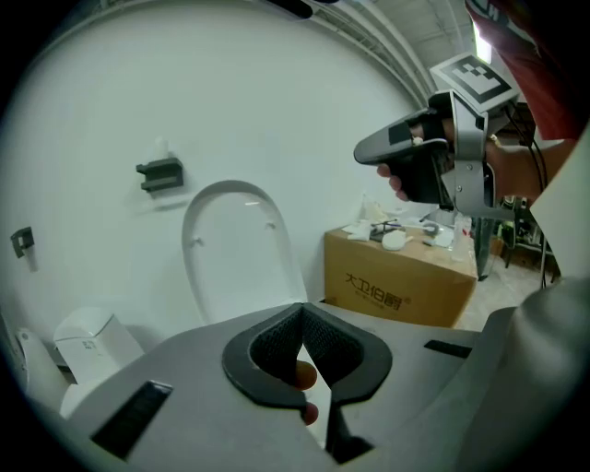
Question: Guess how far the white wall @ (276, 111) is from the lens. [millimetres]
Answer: ~576 mm

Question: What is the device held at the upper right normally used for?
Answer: Gripping objects

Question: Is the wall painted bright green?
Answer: No, it's white

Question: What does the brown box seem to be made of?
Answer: Cardboard

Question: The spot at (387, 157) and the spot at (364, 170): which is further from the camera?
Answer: the spot at (364, 170)

